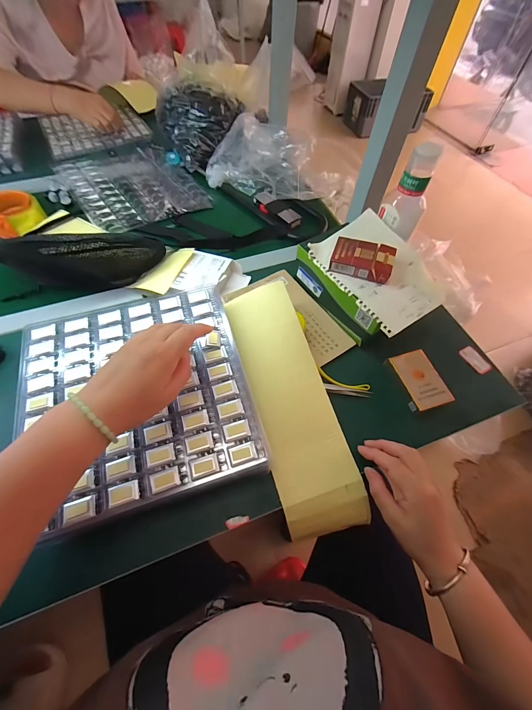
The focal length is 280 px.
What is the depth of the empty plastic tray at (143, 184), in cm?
66.1
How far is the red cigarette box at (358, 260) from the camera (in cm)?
43.7
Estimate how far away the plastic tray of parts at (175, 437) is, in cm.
35.9
